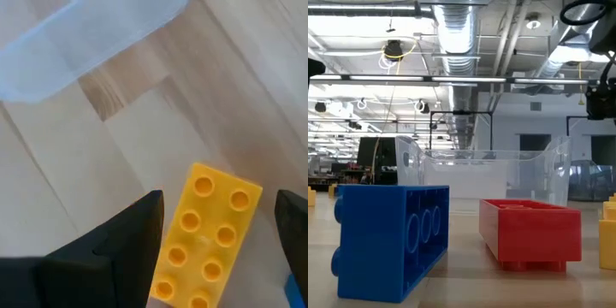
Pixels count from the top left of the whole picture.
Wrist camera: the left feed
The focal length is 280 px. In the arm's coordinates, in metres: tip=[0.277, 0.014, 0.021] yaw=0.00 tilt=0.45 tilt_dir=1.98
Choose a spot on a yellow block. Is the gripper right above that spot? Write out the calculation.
Yellow block: at (204, 240)
Spot straight below the gripper: (224, 199)
Error right in the picture ≈ -0.008 m
Error up in the picture ≈ -0.017 m
Picture right, in the arm's axes = (cos(yaw), sin(yaw)) = (cos(0.00), sin(0.00)) = (1.000, 0.000)
Picture up, in the arm's axes = (-sin(yaw), cos(yaw)) = (0.000, 1.000)
Move = error right * picture right + error up * picture up = -0.008 * (1.000, 0.000) + (-0.017) * (0.000, 1.000) = (-0.008, -0.017) m
New position = tip + move = (0.277, 0.014) + (-0.008, -0.017) = (0.269, -0.003) m
Distance to move = sqrt((-0.008)^2 + (-0.017)^2) = 0.019 m
Lined up (within 0.02 m)? 0.019 < 0.02, so yes
